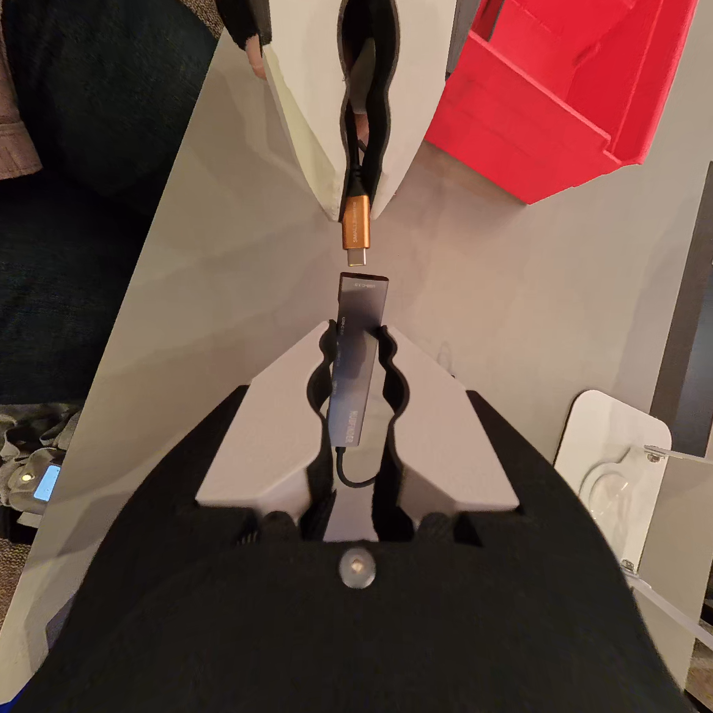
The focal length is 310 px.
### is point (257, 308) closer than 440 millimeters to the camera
Yes.

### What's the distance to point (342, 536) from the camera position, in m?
0.281 meters.

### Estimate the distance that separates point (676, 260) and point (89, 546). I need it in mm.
687 millimeters.

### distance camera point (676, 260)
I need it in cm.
39.4 centimeters.

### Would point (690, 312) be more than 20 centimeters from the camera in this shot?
Yes.

